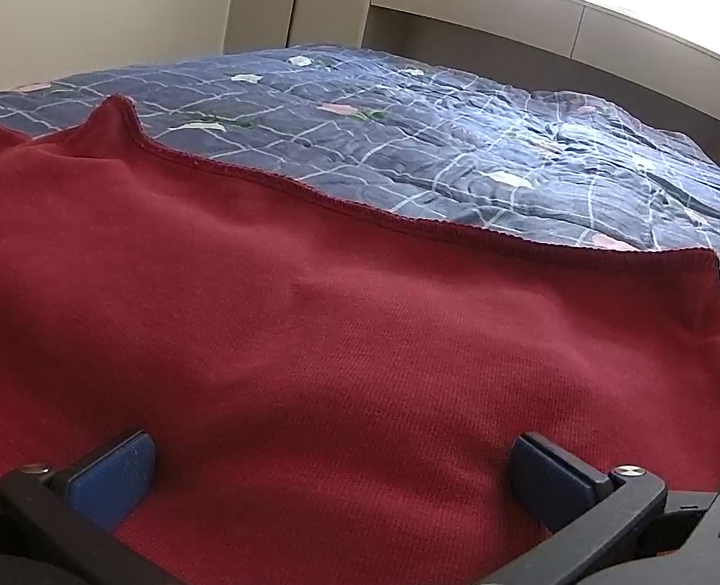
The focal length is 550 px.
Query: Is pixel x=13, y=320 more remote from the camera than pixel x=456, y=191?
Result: No
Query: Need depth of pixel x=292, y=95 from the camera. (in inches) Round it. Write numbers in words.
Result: Twenty-six inches
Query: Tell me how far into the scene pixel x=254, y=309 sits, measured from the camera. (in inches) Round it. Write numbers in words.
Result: Eight inches
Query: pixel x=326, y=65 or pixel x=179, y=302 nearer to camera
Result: Pixel x=179, y=302
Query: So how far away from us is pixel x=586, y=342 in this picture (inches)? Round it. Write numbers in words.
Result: Nine inches
